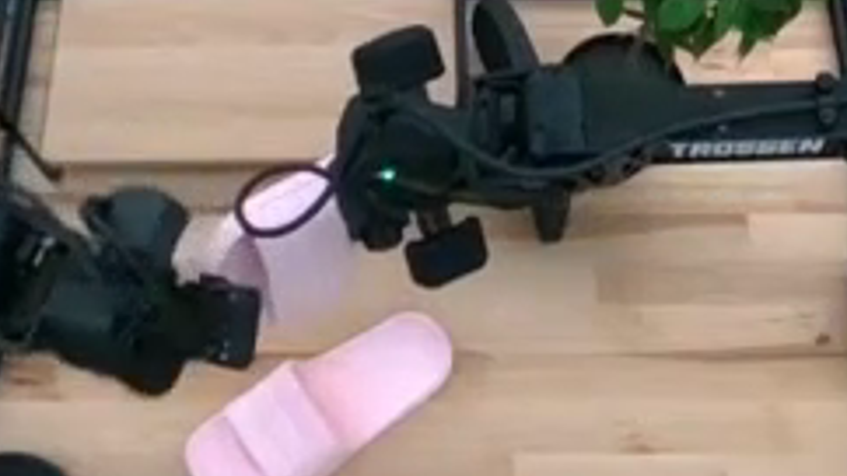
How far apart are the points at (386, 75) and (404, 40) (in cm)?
2.9
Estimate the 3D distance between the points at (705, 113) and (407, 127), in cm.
17.9
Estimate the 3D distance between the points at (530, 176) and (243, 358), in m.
0.23
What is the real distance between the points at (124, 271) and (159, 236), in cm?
3.6
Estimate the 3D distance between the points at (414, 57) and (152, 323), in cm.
27.5
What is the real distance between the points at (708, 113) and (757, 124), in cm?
2.9
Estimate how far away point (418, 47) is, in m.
0.81
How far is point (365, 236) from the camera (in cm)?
78.0
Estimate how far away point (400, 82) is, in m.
0.80
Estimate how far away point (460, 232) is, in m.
0.83
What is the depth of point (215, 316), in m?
0.74
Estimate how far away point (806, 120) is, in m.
0.66
